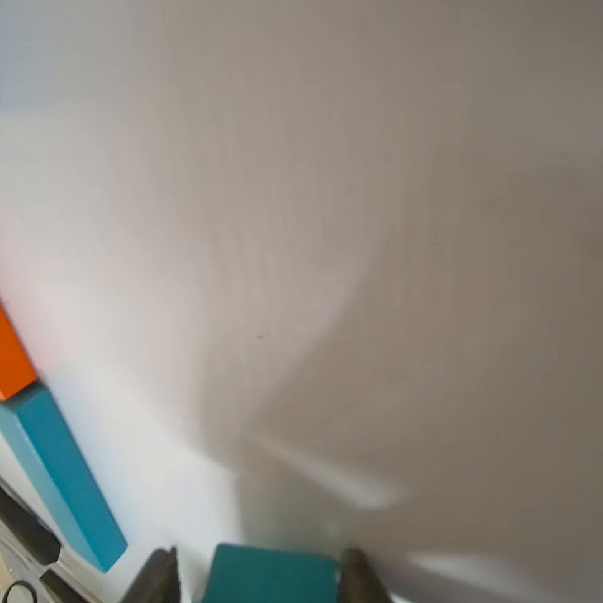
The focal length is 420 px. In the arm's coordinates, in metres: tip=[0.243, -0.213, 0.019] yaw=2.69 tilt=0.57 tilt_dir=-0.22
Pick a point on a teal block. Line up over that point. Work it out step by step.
Teal block: at (30, 421)
Spot straight below the gripper: (259, 571)
Offset right in the picture ≈ -0.100 m
Offset up in the picture ≈ -0.013 m, ignoring height (the point only appears above the landing spot because of the viewpoint)
Picture right, in the arm's axes = (cos(yaw), sin(yaw)) = (cos(2.69), sin(2.69)) = (-0.900, 0.436)
Picture up, in the arm's axes = (-sin(yaw), cos(yaw)) = (-0.436, -0.900)
Move = offset right * picture right + offset up * picture up = -0.100 * (-0.900, 0.436) + (-0.013) * (-0.436, -0.900) = (0.096, -0.032) m
Target = tip + move = (0.243, -0.213) + (0.096, -0.032) = (0.339, -0.245) m
Length of the move = sqrt(0.096^2 + (-0.032)^2) = 0.101 m
Lined up before moving (within 0.02 m)? 0.101 >= 0.02, so no
